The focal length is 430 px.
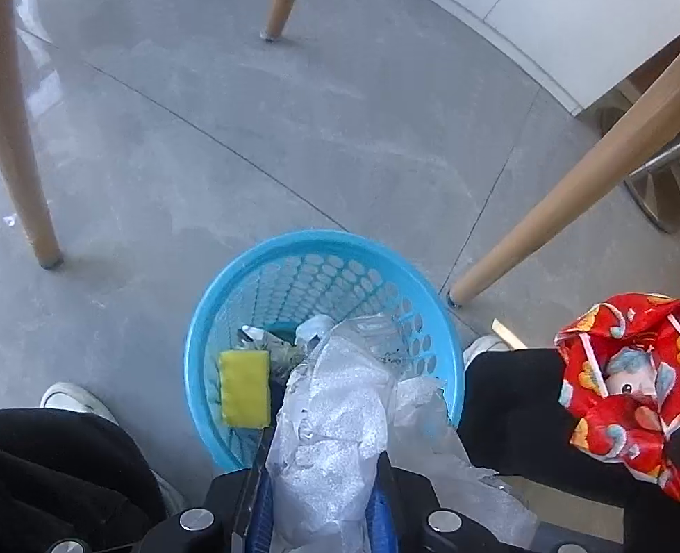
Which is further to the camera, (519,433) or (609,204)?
(609,204)

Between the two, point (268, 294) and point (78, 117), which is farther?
point (78, 117)

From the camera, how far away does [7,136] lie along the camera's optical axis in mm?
273

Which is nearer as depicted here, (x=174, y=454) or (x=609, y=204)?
(x=174, y=454)

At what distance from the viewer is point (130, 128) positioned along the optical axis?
2.128 feet

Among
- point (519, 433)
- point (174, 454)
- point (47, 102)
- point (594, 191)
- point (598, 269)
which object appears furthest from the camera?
point (598, 269)

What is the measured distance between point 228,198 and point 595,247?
84.9cm

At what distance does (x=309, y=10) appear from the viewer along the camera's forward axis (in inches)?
34.86

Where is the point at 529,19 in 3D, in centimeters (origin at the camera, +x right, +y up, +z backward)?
(51.5, 71.9, -93.1)

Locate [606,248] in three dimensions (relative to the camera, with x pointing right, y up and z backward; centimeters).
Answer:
(67.7, 9.4, -93.9)

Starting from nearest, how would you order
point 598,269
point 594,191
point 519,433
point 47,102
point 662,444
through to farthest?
point 662,444 → point 594,191 → point 519,433 → point 47,102 → point 598,269

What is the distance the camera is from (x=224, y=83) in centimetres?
73.6

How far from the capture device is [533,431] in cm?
42.0

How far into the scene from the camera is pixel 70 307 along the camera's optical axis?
20.76 inches

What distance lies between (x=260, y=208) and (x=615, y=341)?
0.589 metres

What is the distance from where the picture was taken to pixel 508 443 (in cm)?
45.3

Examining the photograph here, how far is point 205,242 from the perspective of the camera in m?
0.624

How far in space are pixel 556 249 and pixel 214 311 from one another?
2.564 ft

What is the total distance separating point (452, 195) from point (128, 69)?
2.232 ft

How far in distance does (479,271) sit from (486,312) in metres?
0.164

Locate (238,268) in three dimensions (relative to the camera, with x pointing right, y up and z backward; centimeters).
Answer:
(-8.8, 0.8, -36.5)

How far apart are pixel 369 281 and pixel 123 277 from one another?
1.196 ft

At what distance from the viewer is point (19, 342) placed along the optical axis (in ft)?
1.591
